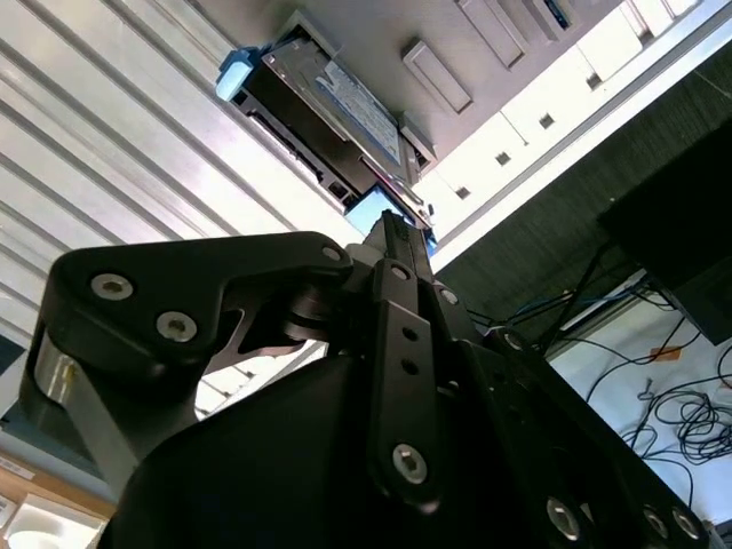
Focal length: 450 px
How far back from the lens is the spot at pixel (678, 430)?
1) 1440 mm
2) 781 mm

1

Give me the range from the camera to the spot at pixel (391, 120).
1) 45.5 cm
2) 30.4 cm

2

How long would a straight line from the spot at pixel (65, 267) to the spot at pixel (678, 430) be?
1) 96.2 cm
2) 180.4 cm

2

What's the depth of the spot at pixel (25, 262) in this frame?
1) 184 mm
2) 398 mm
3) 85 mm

2

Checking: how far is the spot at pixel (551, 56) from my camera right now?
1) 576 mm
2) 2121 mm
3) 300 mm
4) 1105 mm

3

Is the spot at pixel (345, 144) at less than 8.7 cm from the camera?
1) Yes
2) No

2

